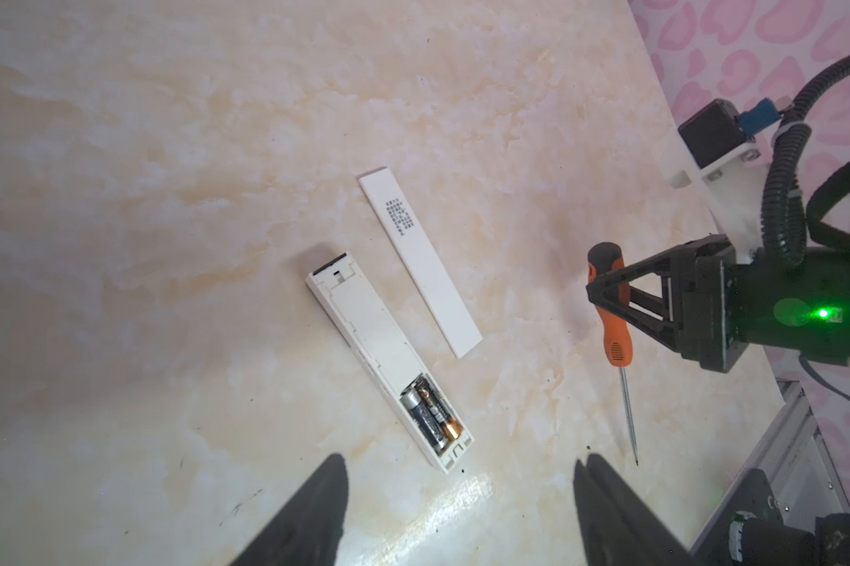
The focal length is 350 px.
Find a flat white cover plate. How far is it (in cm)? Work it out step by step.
Position in the image: (418, 255)
Opposite edges: (371, 171), (470, 349)
Size in pixels = √((470 − 371)² + (349 − 171)²) = 204 px
True size ≈ 15.3 cm
Depth = focal length × true size ÷ size in pixels = 350 × 15.3 ÷ 204 = 26.2 cm
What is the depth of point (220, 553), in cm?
18.2
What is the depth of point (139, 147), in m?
0.206
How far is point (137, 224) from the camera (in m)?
0.197
